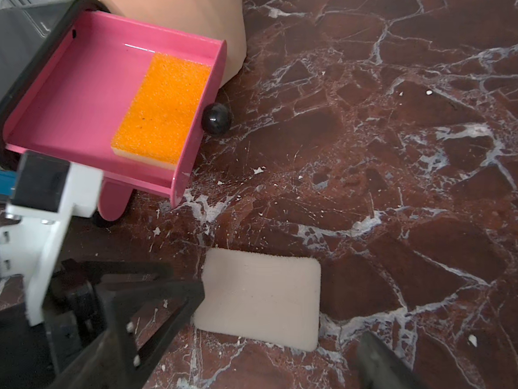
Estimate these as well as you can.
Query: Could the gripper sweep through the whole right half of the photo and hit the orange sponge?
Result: no
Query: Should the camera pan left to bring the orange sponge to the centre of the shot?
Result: yes
